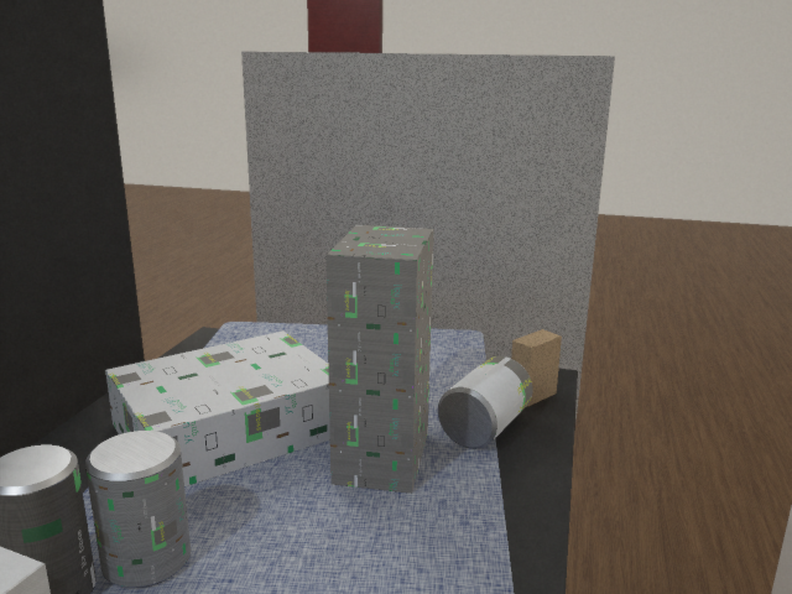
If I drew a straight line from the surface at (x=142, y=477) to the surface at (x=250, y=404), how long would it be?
Around 19.6 cm.
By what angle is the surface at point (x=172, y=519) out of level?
Around 90°.
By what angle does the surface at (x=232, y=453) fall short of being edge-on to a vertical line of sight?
Around 0°.
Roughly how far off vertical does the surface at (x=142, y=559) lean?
Around 0°.
